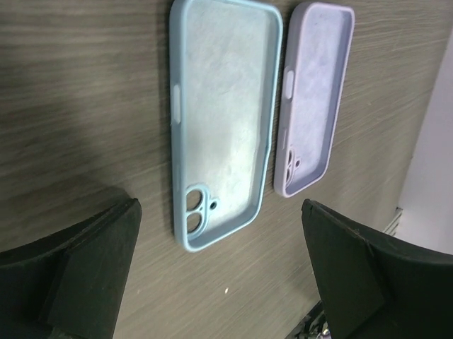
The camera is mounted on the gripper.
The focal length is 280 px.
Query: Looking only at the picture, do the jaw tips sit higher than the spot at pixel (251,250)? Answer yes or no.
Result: Yes.
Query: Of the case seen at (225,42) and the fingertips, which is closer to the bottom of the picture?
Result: The fingertips.
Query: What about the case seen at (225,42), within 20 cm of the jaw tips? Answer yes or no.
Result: Yes.
